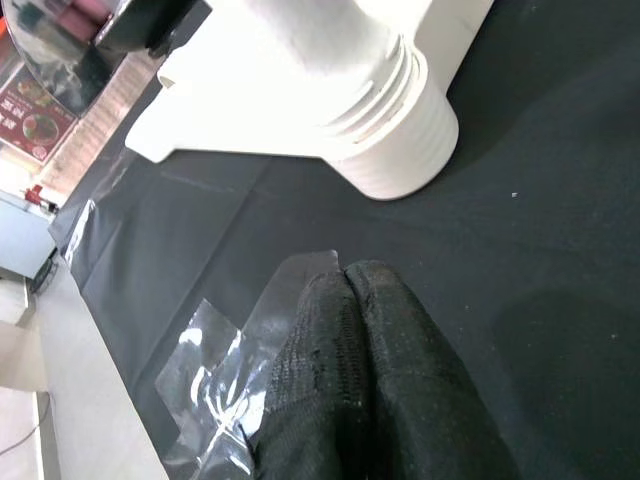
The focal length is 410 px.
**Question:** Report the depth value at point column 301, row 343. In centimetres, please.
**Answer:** That's 7 centimetres.

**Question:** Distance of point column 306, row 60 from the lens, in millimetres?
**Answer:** Close to 126 millimetres.

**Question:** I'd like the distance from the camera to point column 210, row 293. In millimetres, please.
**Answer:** Somewhere near 237 millimetres.

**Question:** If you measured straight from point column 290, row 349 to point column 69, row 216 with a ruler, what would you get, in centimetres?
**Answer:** 60 centimetres or so.

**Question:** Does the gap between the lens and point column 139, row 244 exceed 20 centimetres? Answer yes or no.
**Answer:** yes

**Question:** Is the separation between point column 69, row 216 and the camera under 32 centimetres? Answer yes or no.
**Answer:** no

